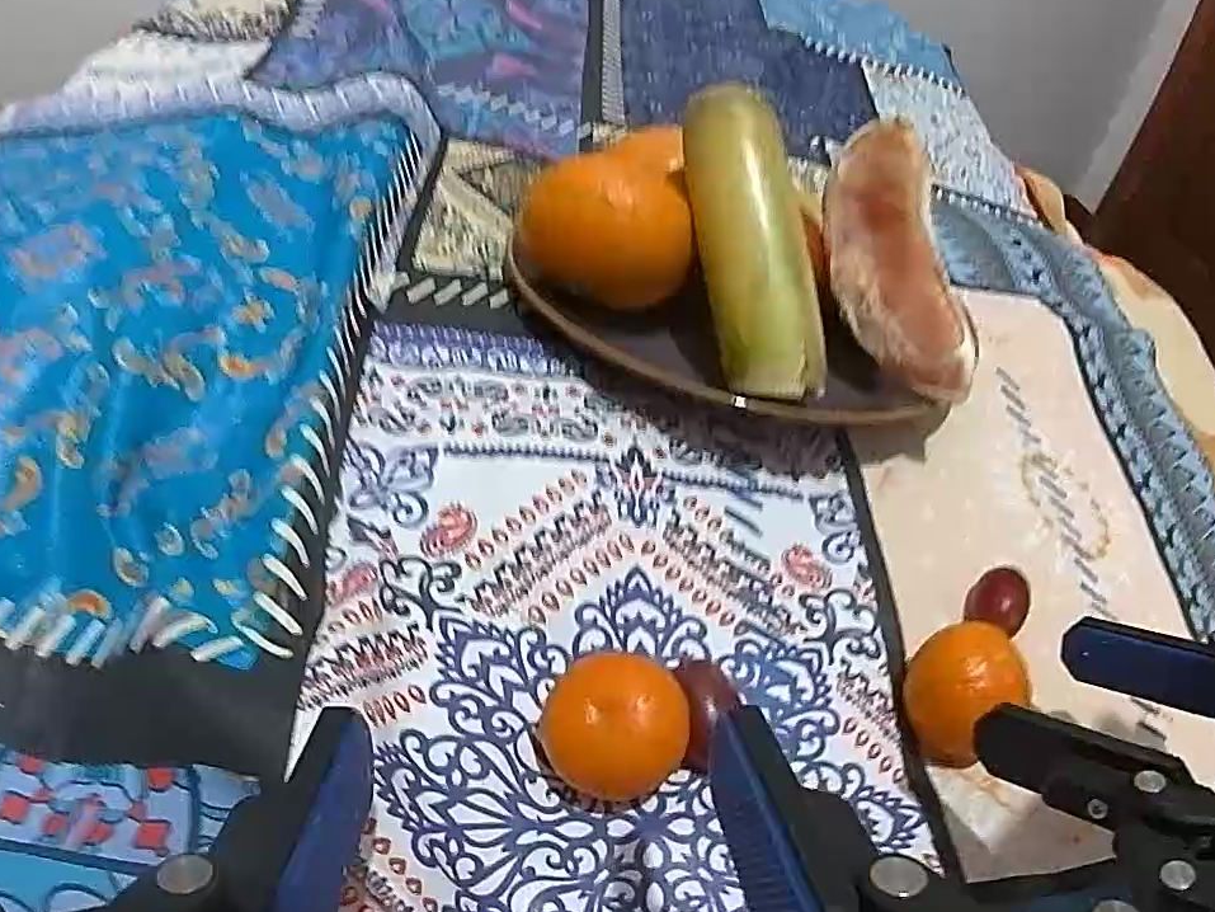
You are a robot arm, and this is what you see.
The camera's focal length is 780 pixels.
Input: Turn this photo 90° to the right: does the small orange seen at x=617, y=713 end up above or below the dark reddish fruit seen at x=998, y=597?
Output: above
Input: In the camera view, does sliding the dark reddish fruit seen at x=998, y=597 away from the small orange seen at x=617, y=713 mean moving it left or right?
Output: right
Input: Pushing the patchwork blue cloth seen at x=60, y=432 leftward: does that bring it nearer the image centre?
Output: no
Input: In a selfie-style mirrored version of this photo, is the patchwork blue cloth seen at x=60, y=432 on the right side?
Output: yes
